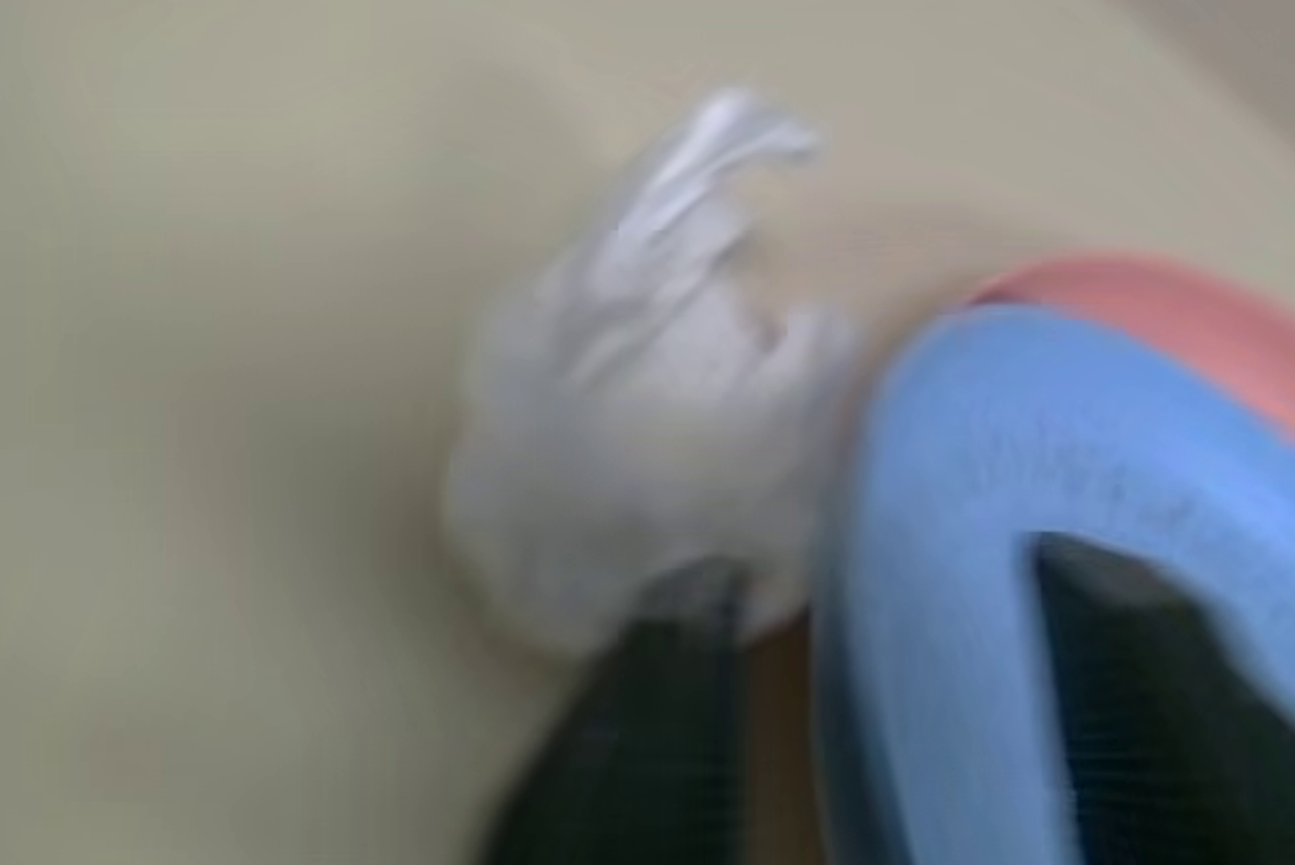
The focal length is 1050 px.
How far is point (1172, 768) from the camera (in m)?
0.070
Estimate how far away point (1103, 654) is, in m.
0.081
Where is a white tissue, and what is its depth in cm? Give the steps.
Pixel: (648, 421)
Edges: (483, 333), (838, 413)
Size in the image = sqrt((838 - 483)^2 + (413 - 333)^2) = 364 px
True size ≈ 4.5 cm
Distance = focal length * true size / size in the image = 1050 * 4.5 / 364 = 13.0 cm
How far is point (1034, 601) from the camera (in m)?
0.093
